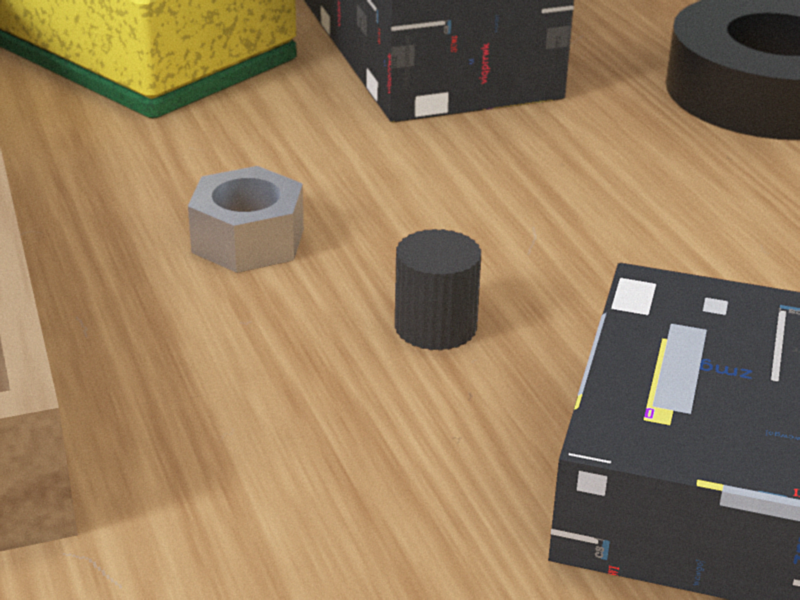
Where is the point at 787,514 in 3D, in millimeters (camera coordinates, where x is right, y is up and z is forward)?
(66, -37, 242)

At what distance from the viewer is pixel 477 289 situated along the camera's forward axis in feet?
1.038

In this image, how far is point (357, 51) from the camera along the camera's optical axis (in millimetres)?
430

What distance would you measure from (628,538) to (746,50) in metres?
0.203

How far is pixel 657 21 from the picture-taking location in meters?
0.476

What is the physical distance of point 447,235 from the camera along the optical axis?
1.051 ft

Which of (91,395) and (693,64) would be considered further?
(693,64)

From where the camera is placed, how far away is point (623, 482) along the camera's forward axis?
248 mm

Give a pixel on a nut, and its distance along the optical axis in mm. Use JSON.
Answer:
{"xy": [246, 231], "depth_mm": 338}

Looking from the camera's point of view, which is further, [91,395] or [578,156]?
[578,156]

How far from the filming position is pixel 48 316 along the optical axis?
32.7 cm

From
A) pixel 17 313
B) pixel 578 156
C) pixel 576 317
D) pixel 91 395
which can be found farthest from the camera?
pixel 578 156

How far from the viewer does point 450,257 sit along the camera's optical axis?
31.3cm

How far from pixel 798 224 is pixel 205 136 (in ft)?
0.539

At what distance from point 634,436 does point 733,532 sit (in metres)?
0.024

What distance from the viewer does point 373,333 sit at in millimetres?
324

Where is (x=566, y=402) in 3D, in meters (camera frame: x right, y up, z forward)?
(0.036, -0.022, 0.304)

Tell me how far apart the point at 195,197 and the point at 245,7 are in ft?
0.313
